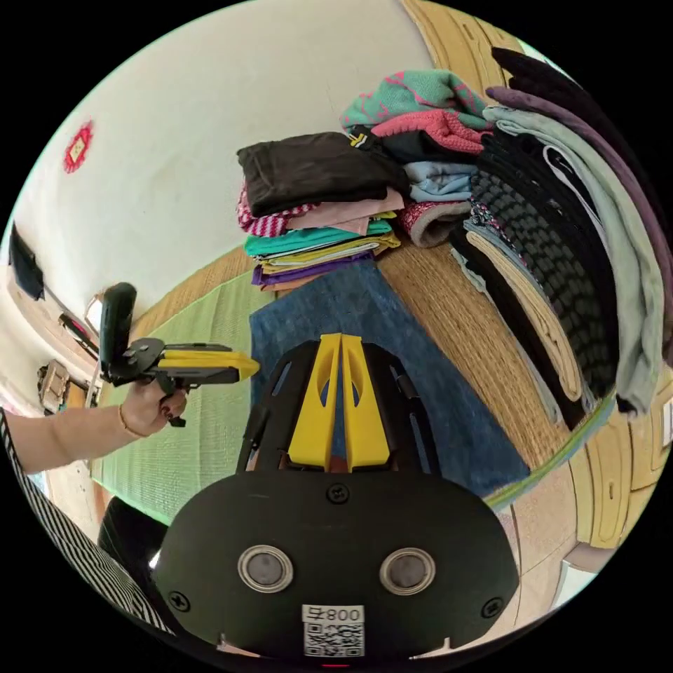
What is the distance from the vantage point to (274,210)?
0.955ft

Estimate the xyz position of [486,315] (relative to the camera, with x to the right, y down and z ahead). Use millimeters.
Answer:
(298, -53, 328)

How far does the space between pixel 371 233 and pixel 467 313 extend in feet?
0.92

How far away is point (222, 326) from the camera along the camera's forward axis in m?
0.55

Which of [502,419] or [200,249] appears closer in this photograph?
[502,419]

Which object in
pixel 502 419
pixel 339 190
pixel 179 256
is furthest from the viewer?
pixel 179 256

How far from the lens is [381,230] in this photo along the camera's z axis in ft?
1.35

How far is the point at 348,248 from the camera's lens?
1.489ft

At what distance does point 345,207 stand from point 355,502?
1.482 feet

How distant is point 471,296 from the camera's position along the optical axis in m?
0.36

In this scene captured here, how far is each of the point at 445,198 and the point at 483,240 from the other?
17.7 cm

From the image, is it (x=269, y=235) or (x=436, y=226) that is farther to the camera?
(x=436, y=226)

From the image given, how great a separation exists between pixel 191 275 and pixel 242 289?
1.903 feet

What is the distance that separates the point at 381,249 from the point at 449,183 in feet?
0.88

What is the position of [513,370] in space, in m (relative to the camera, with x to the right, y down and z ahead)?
(0.305, 0.049, 0.261)

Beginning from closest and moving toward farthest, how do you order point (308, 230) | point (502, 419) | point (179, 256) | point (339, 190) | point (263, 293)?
point (502, 419), point (339, 190), point (308, 230), point (263, 293), point (179, 256)

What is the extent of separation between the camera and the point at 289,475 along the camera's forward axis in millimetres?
48

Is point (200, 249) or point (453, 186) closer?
point (453, 186)

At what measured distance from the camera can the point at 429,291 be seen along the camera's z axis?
0.40 m

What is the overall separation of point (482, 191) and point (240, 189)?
863 mm

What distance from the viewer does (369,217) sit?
399 mm

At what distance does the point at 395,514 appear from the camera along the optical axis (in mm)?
39

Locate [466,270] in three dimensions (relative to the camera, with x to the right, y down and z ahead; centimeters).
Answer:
(29.5, -16.6, 38.2)
